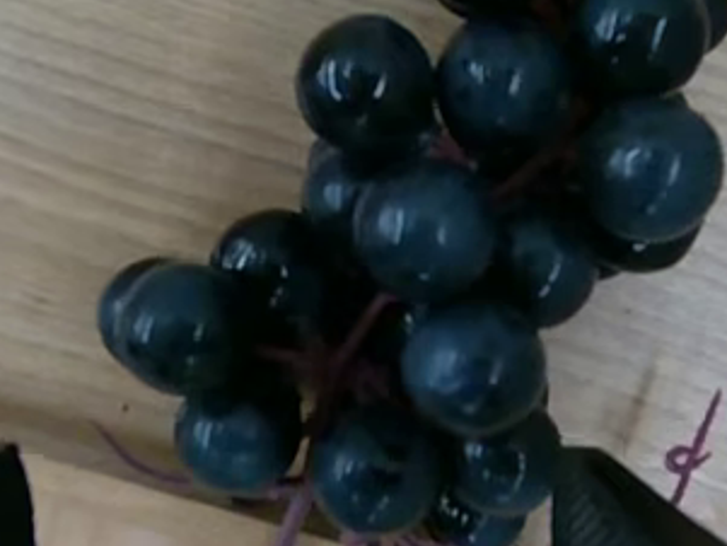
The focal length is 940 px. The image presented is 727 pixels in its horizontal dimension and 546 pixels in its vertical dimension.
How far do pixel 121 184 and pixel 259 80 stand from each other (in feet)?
0.113

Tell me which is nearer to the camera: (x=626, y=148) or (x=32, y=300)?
(x=626, y=148)

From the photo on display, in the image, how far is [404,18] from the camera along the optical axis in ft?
0.611

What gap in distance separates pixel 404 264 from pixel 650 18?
0.164 feet

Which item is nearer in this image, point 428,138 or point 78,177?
point 428,138

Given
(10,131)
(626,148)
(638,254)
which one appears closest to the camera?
(626,148)

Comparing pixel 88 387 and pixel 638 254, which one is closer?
pixel 638 254

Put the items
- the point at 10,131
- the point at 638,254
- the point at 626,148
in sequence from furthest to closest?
the point at 10,131, the point at 638,254, the point at 626,148

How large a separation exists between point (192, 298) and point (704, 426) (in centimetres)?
10.1

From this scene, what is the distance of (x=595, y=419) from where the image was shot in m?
0.190

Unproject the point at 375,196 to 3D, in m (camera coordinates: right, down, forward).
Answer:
(0.002, -0.011, 0.133)

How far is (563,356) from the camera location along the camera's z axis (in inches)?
7.45

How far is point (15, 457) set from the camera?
0.117m

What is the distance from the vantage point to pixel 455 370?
0.133m

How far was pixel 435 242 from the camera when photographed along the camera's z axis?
129 millimetres

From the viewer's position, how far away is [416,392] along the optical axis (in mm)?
138

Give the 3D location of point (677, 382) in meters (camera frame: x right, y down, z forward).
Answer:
(0.064, 0.022, 0.190)

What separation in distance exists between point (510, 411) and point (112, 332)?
69 millimetres

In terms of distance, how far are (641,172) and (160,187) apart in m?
0.098

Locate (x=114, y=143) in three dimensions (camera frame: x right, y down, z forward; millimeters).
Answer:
(-49, -26, 187)

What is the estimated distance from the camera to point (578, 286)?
14.5cm

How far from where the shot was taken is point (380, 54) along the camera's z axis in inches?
5.29

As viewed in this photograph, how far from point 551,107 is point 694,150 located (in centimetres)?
2.1
